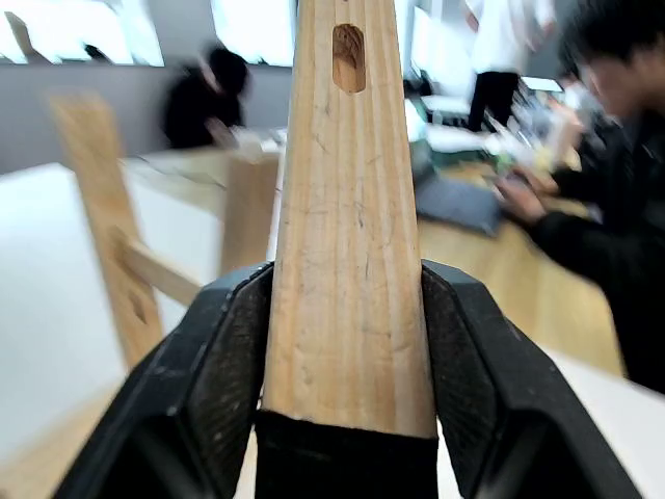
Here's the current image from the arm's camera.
Operator: In terms of depth, which comes first from the camera: the surface at x=390, y=123 or the surface at x=348, y=321?
1) the surface at x=348, y=321 2) the surface at x=390, y=123
Robot: 1
Operator: How far from the camera would you say the surface at x=378, y=49 is?
1) 223 mm 2) 112 mm 3) 56 mm 4) 28 mm
Robot: 2
Operator: which of the surface at x=389, y=84 and the surface at x=399, y=393 does the camera see from farther away
1) the surface at x=399, y=393 2) the surface at x=389, y=84
Robot: 2
Operator: How far away does the surface at x=347, y=326 sit from the point where this was shot?
1) 167 mm 2) 35 mm 3) 16 mm 4) 77 mm
Robot: 4
Operator: For this image, is the surface at x=428, y=268 less than 200 mm away from the camera?
1) No 2) Yes
Robot: 2
